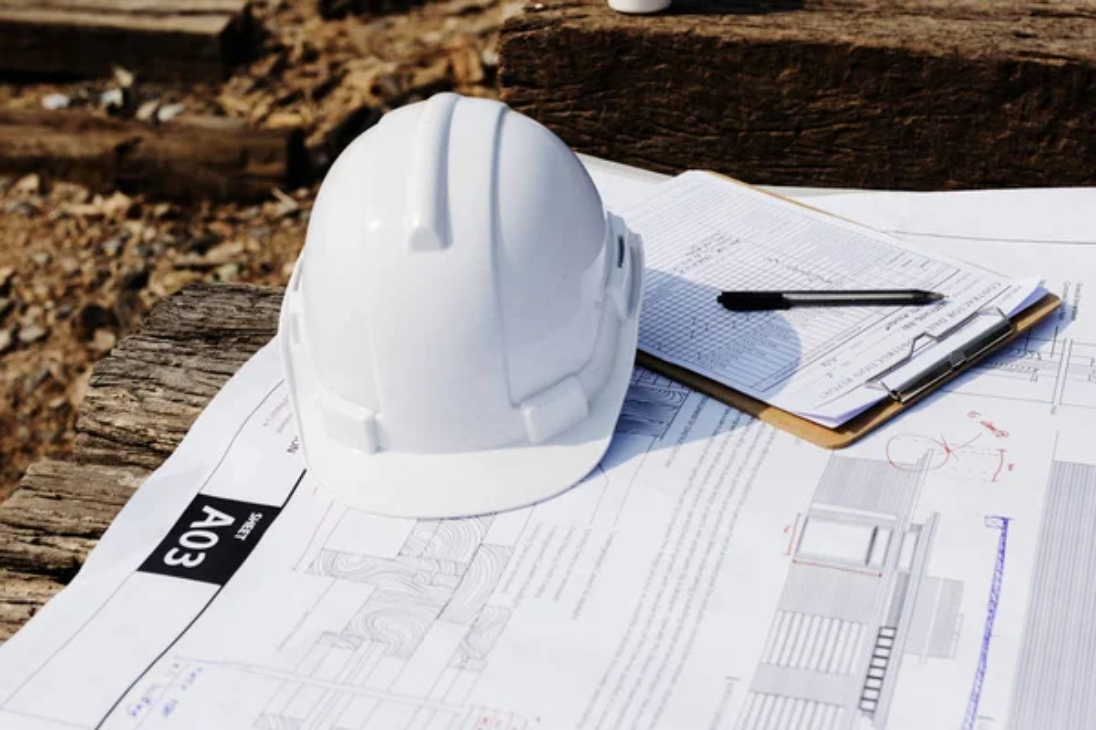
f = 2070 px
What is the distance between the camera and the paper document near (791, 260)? 141 cm.
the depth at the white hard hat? 119 cm.
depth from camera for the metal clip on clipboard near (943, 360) 129 cm.
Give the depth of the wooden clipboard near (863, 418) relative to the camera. 127 cm.
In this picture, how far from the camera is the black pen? 136 cm.
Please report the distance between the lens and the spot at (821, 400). 128 cm.
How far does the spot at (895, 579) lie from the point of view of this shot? 115 cm.
